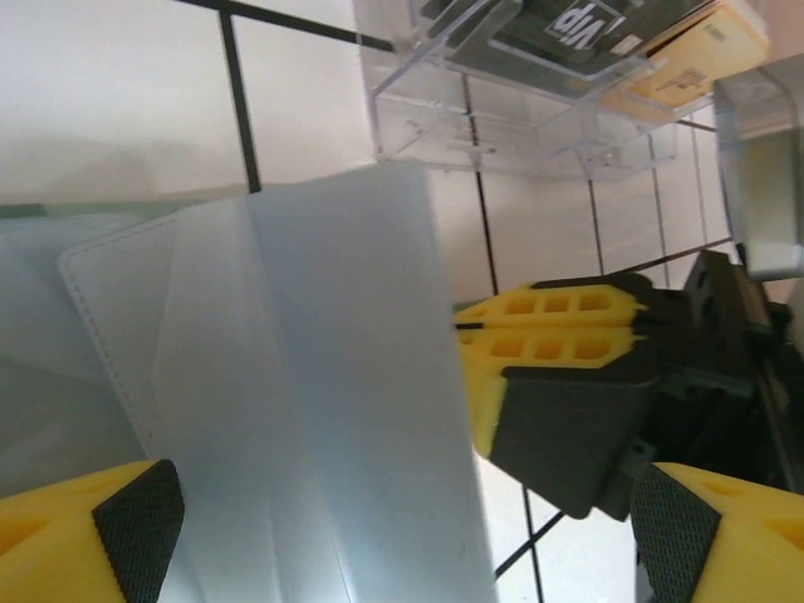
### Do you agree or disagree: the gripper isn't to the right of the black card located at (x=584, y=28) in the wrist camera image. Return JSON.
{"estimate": "agree"}

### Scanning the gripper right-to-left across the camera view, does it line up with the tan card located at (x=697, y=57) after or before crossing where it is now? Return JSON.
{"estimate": "before"}

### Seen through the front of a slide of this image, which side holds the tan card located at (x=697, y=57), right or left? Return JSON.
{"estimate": "right"}

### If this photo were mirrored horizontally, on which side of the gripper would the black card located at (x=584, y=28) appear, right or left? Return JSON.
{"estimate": "left"}

